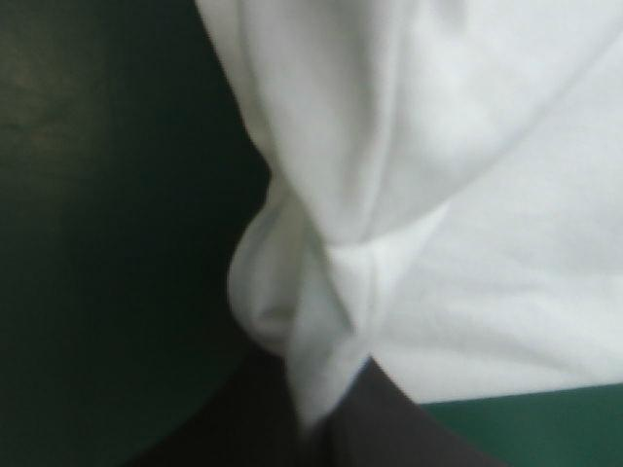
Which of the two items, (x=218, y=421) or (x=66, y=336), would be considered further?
(x=66, y=336)

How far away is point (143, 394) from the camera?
4.74 inches

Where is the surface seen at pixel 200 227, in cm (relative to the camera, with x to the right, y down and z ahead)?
(-2.3, 0.4, 10.3)

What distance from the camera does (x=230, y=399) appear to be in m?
0.075

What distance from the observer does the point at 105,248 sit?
0.103 metres

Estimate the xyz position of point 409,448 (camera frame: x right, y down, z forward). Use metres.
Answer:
(0.013, 0.031, 0.062)

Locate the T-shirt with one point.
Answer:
[467, 195]

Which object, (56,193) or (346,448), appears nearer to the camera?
(346,448)

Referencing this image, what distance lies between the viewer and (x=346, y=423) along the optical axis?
0.225 feet

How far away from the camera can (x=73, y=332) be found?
0.364 ft

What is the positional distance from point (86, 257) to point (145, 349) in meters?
0.027

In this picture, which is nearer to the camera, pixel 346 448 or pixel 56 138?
pixel 346 448

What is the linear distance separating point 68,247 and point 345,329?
6.1 centimetres

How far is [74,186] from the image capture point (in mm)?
97

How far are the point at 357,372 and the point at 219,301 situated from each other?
4.0cm

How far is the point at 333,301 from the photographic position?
0.109 meters

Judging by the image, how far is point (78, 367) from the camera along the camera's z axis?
4.53 inches

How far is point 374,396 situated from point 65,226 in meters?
0.070
